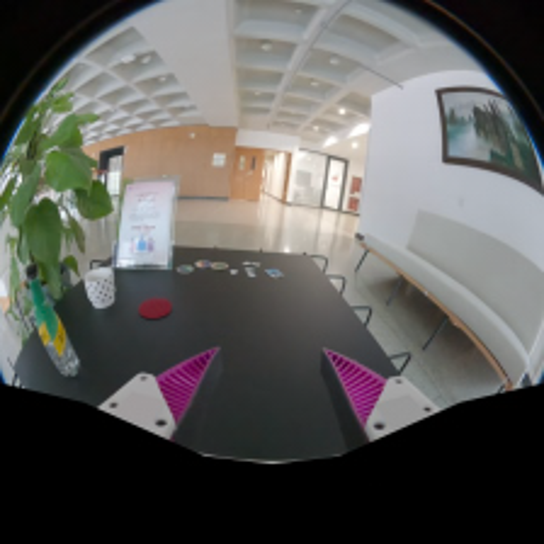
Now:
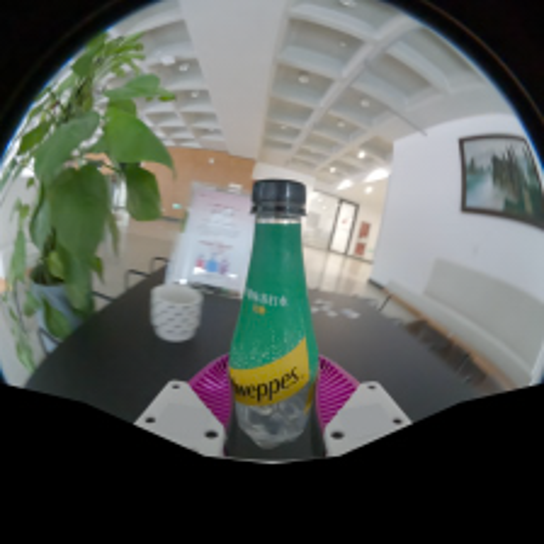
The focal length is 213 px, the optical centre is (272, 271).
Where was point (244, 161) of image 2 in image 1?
[225, 130]
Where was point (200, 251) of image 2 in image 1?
[132, 235]
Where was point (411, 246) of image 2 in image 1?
[395, 199]
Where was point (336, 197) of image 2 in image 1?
[324, 155]
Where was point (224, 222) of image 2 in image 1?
[148, 207]
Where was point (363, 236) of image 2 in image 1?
[355, 191]
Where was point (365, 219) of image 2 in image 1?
[356, 174]
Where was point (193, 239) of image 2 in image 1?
[126, 226]
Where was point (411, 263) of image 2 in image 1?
[396, 216]
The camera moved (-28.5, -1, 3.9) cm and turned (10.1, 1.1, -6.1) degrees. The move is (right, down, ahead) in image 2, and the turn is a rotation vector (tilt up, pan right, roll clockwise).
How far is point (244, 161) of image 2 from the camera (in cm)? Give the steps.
Same point in image 1: (225, 130)
Lens distortion: too large to triangulate
Depth by eye ≈ 654.3 cm
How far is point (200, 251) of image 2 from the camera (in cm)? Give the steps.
Same point in image 1: (132, 235)
Lens distortion: too large to triangulate
Depth by eye ≈ 59.3 cm
